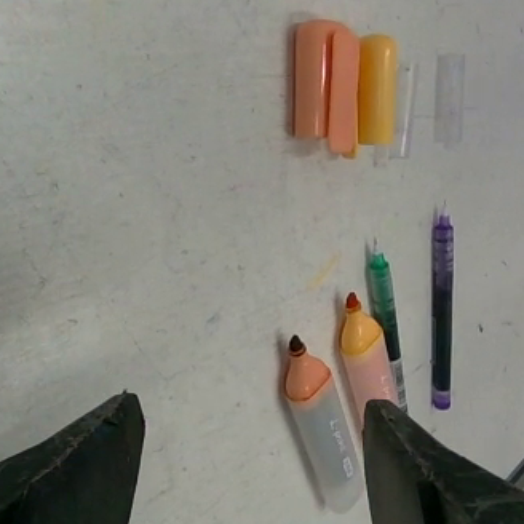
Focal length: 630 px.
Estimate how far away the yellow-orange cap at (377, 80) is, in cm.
22.5
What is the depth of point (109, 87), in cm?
17.6
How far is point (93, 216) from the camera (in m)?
0.182
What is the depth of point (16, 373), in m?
0.175
